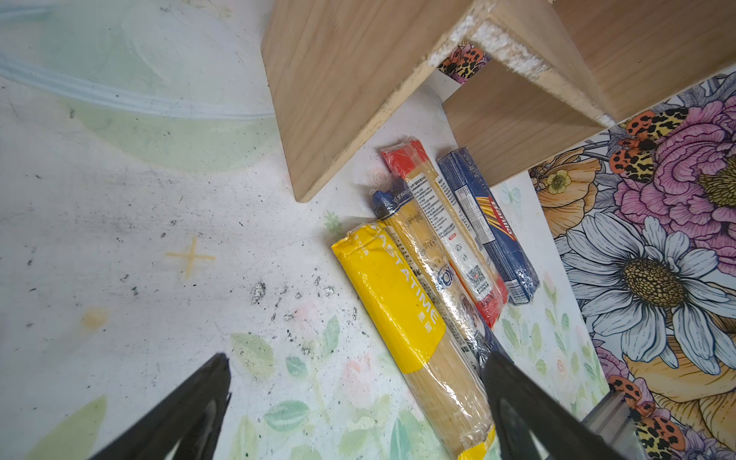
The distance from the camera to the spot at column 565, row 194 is 708 millimeters.
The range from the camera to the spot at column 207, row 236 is 219 millimeters.
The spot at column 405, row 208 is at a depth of 321 millimeters.
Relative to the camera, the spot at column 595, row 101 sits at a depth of 275 millimeters.
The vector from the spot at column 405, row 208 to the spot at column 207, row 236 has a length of 213 millimeters.
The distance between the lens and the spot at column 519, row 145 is 445 millimeters.
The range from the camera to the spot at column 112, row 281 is 177 millimeters.
